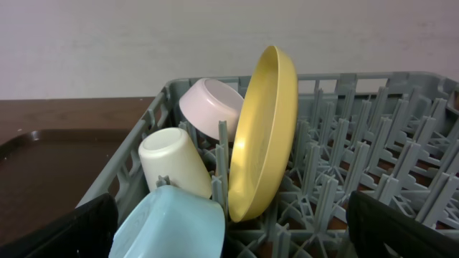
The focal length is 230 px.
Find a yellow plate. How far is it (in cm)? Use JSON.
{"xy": [265, 100], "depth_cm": 29.2}
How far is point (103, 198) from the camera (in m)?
0.087
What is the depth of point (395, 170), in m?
0.309
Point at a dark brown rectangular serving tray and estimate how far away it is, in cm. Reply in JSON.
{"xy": [53, 160], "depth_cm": 40.3}
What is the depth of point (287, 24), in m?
0.526
